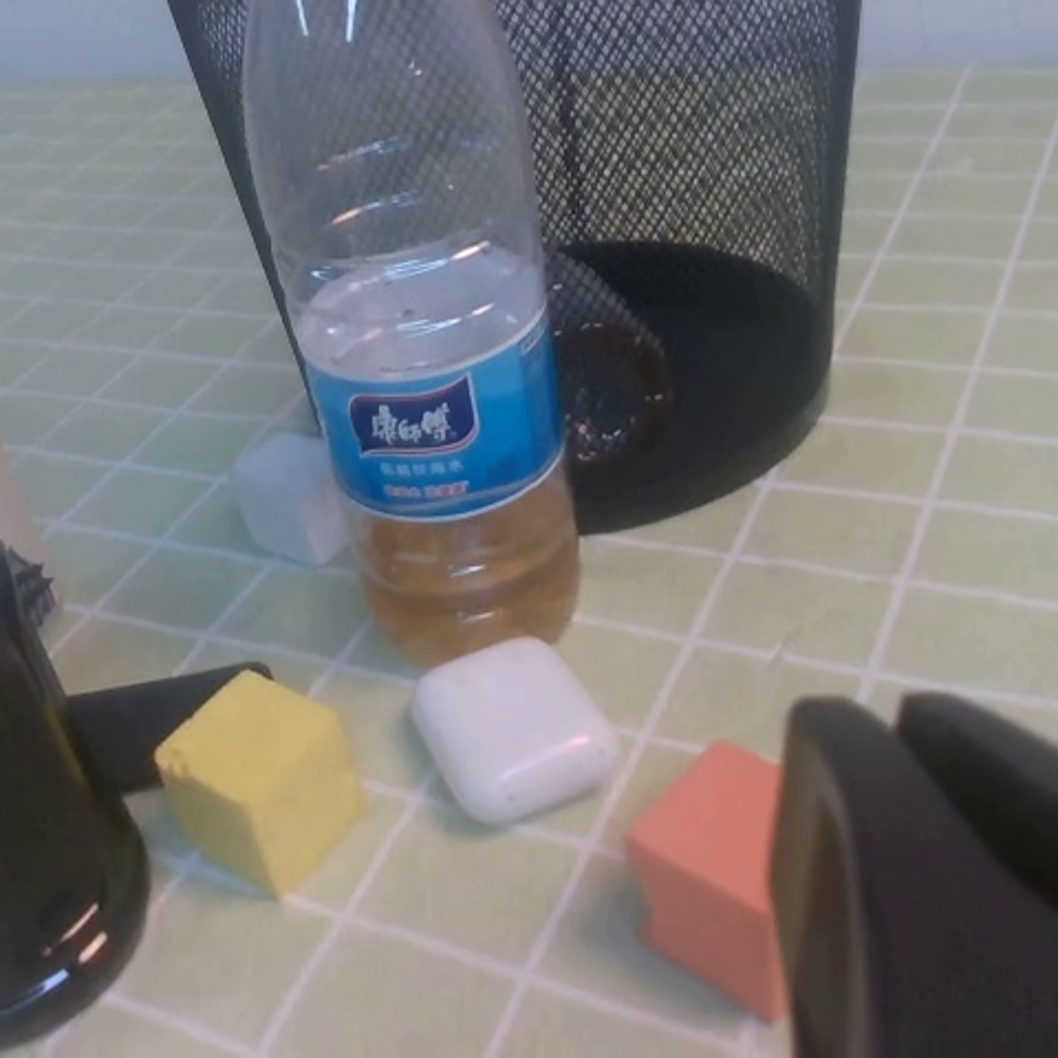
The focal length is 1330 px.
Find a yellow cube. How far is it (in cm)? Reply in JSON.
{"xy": [263, 787], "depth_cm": 36.5}
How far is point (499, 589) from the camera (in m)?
0.408
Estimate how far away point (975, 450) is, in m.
0.500
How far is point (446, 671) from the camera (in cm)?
41.0
